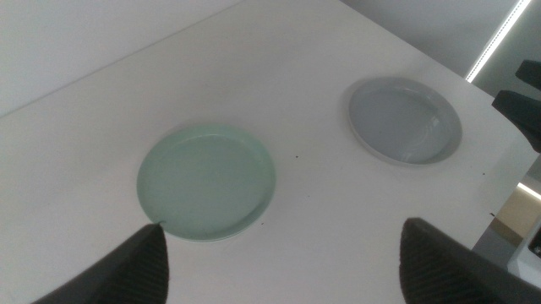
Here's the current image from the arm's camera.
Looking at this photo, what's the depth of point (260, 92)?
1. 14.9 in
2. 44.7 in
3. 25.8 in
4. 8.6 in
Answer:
3. 25.8 in
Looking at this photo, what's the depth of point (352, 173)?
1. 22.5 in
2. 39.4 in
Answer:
1. 22.5 in
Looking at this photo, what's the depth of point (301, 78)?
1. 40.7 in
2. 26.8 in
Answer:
2. 26.8 in
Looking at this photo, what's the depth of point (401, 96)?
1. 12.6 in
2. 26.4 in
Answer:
2. 26.4 in
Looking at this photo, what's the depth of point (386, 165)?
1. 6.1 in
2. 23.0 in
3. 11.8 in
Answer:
2. 23.0 in
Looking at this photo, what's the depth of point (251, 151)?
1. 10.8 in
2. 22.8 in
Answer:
2. 22.8 in
